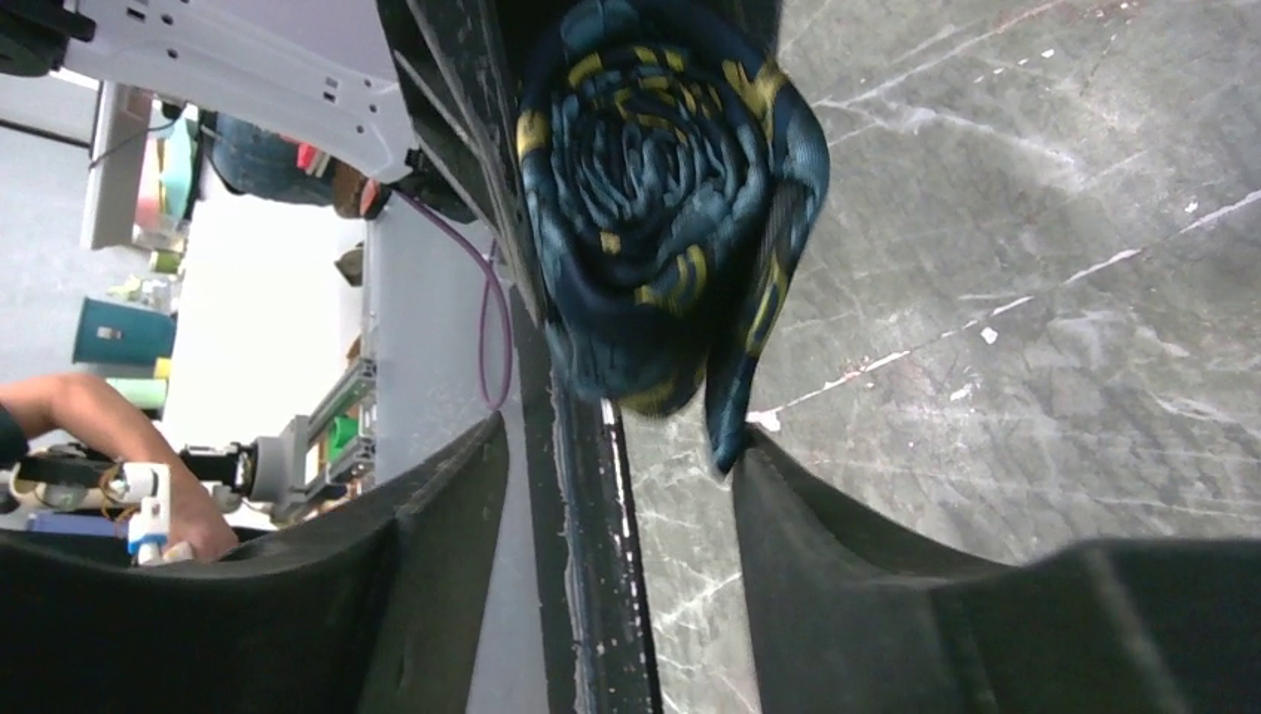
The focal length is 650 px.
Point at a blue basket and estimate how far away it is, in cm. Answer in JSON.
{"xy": [124, 335], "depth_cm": 228.9}
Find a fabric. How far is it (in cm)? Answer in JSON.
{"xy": [671, 148], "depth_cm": 14.5}
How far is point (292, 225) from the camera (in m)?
2.655
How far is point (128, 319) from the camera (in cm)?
231.0
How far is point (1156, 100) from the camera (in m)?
0.251
